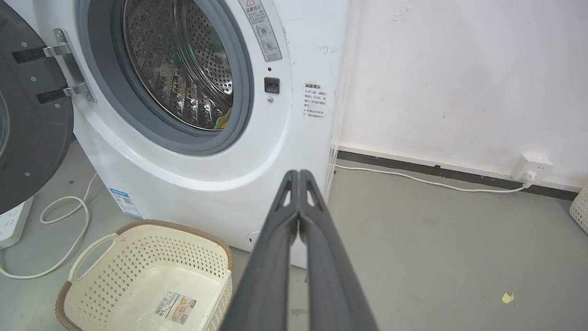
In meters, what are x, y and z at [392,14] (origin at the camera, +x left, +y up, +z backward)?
(-0.296, 0.433, -0.645)

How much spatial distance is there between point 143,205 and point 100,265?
0.186m

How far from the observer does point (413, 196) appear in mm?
814

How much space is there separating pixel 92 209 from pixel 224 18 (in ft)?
2.741

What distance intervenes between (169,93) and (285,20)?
41.6cm

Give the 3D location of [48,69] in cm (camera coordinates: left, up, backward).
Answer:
(43.8, 16.8, -38.6)

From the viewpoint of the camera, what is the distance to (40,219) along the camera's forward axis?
719 millimetres

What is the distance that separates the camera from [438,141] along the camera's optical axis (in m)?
0.817

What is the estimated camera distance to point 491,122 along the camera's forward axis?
0.727m

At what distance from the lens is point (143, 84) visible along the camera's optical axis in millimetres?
510

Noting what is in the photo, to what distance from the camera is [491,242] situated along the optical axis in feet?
2.170

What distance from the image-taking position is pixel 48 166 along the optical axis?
0.445m

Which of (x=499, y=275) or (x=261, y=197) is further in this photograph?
(x=499, y=275)

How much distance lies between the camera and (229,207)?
1.651 ft

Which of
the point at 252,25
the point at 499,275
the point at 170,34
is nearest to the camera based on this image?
the point at 252,25

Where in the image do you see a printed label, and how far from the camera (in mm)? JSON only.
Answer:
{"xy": [178, 307], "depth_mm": 518}

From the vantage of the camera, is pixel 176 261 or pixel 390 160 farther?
pixel 390 160

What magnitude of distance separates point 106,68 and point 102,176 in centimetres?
32.1
